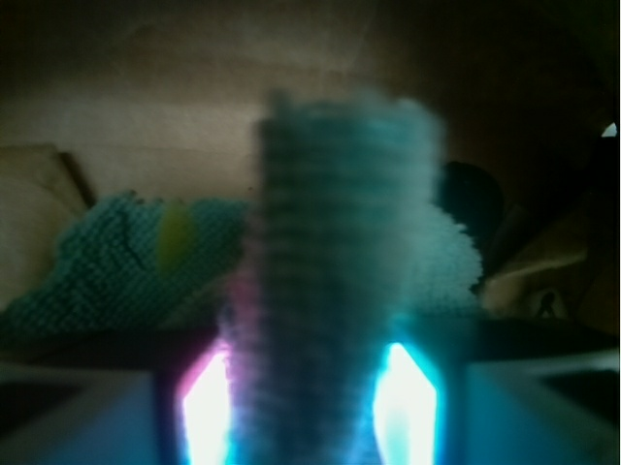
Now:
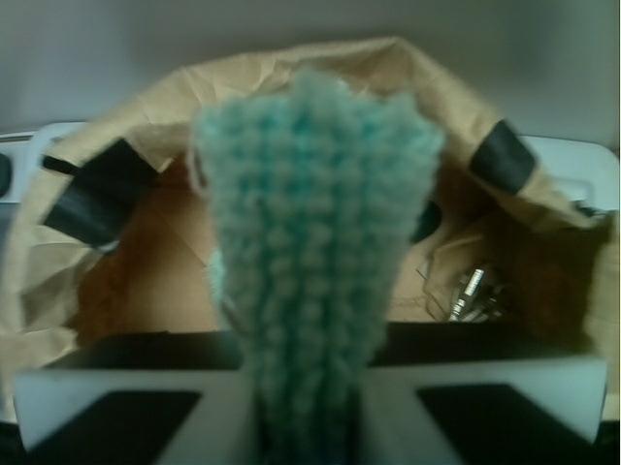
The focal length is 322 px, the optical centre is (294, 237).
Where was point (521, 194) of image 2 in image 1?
moved
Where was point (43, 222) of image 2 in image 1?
out of view
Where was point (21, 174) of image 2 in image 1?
out of view
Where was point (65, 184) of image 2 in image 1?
out of view
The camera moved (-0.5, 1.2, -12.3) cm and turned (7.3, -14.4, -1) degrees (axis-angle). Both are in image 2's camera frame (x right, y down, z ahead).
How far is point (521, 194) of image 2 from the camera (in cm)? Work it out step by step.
In image 1: it moved, so can't triangulate
Estimated depth ≈ 10.8 cm
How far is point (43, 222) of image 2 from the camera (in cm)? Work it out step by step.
In image 1: out of view, so can't triangulate
Estimated depth ≈ 10.4 cm
